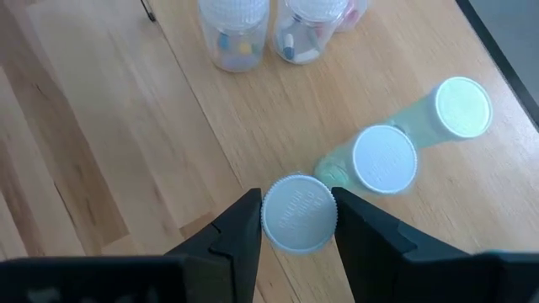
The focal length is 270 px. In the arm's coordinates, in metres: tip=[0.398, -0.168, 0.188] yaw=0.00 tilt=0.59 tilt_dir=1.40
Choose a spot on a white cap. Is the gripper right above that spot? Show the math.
White cap: pixel (298, 204)
Where the gripper would land: (301, 197)
Error right in the picture ≈ -0.004 m
Error up in the picture ≈ -0.003 m
Picture right, in the arm's axes = (cos(yaw), sin(yaw)) = (cos(0.00), sin(0.00)) = (1.000, 0.000)
Picture up, in the arm's axes = (-sin(yaw), cos(yaw)) = (0.000, 1.000)
Move = error right × picture right + error up × picture up = -0.004 × (1.000, 0.000) + (-0.003) × (0.000, 1.000) = (-0.004, -0.003) m
New position = tip + move = (0.398, -0.168) + (-0.004, -0.003) = (0.394, -0.171) m
Distance to move = √((-0.004)² + (-0.003)²) = 0.005 m
Lined up (within 0.02 m)? 0.005 < 0.02, so yes
